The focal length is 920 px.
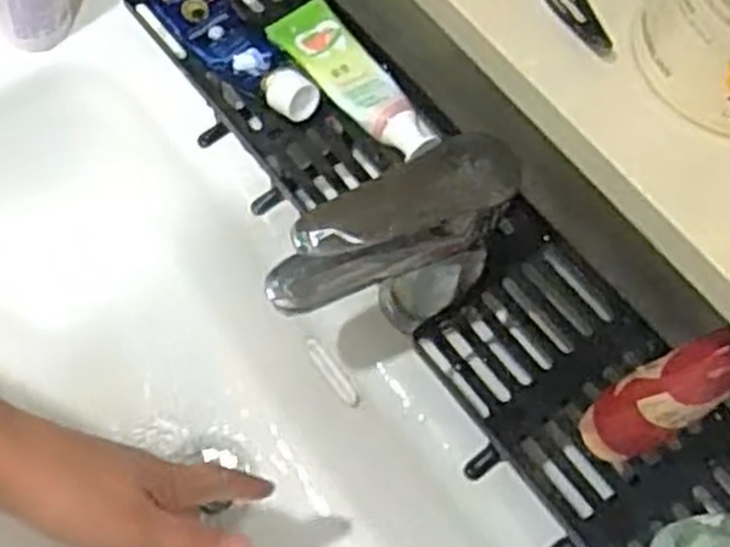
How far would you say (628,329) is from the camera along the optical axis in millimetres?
525

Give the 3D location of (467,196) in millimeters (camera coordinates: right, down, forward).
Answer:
(49, -38, 458)

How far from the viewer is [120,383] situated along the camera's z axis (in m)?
0.706

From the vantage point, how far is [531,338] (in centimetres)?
52.4

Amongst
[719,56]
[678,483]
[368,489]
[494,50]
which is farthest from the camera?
[368,489]

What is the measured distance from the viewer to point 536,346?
0.522 m

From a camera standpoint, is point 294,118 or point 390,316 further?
point 390,316

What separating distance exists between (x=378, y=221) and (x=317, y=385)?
10.65 inches

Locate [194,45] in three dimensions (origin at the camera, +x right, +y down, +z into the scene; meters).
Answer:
(-0.108, -0.145, 0.574)

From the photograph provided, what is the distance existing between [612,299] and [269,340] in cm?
27.5

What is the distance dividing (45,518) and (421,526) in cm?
34.7

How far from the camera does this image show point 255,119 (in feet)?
1.814

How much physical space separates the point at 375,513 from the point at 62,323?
277 mm

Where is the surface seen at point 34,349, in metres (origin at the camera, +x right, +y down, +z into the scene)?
(-0.256, 0.059, 0.696)

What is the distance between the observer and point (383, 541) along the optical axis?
67.1 cm

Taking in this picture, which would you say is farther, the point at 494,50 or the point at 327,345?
the point at 327,345

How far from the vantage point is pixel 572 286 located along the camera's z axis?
0.533 meters

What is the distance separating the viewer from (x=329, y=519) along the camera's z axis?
0.673m

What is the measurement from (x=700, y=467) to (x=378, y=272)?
194 millimetres

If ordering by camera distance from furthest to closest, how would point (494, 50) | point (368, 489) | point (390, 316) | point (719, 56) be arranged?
point (368, 489)
point (390, 316)
point (494, 50)
point (719, 56)

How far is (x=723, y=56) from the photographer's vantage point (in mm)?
285

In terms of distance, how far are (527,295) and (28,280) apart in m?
0.384

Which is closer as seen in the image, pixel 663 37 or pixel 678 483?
pixel 663 37
